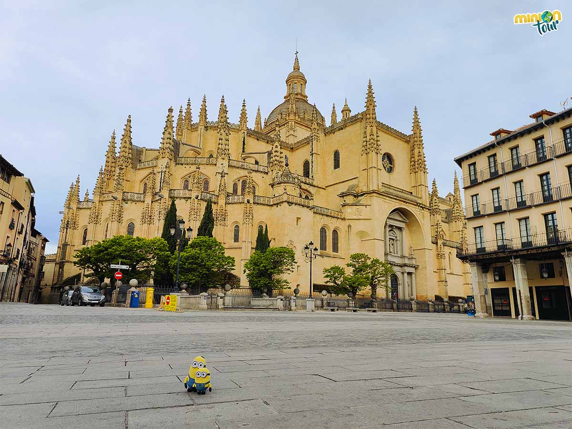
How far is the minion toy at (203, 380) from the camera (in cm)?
343.6
